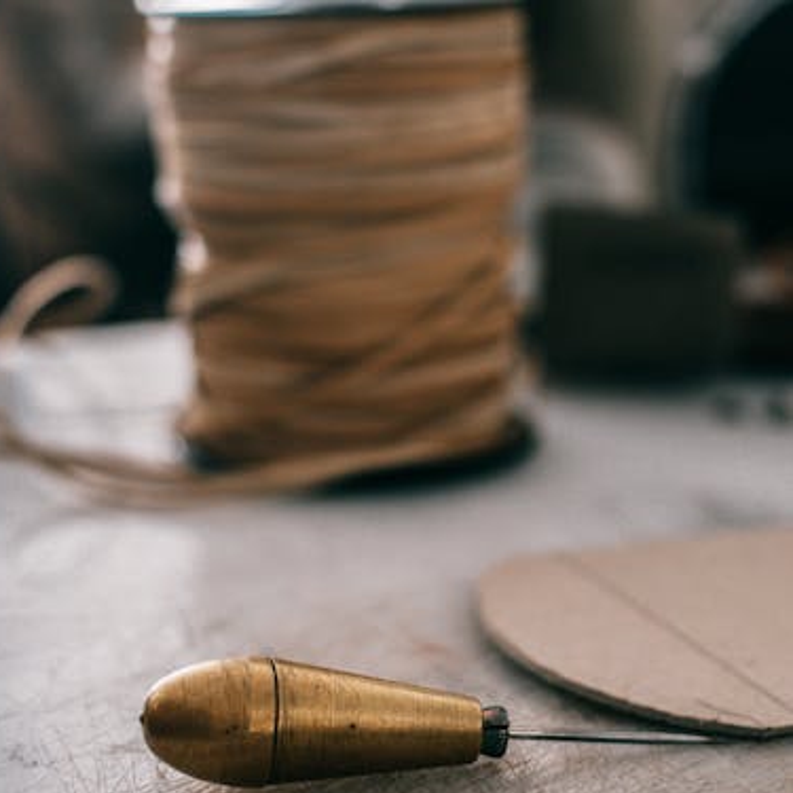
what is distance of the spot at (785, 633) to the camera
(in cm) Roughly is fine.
Around 49 centimetres.

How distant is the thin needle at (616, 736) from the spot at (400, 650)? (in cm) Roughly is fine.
Around 7 centimetres.

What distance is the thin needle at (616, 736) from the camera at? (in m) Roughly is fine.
The depth is 0.45 metres.

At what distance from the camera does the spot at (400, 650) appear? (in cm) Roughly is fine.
Close to 51 centimetres.

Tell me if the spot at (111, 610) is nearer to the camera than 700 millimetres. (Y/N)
Y

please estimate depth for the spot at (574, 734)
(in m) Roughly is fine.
Somewhere near 0.46 metres.

